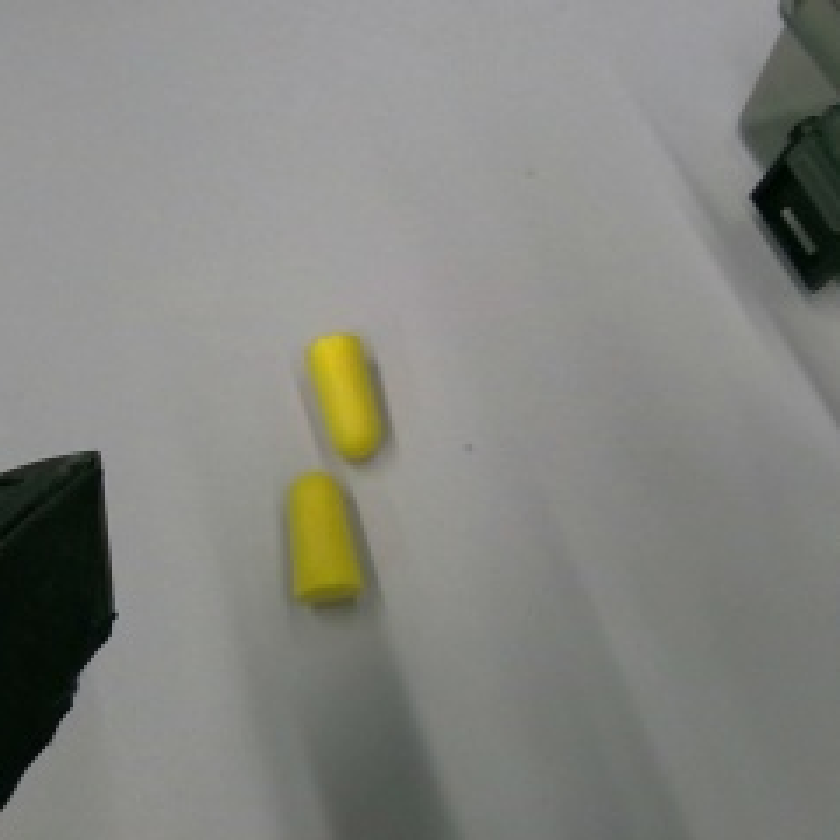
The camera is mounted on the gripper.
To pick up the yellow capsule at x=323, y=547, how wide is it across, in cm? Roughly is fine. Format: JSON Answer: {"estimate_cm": 1}
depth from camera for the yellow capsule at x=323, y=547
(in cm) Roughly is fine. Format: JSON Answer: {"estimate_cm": 14}
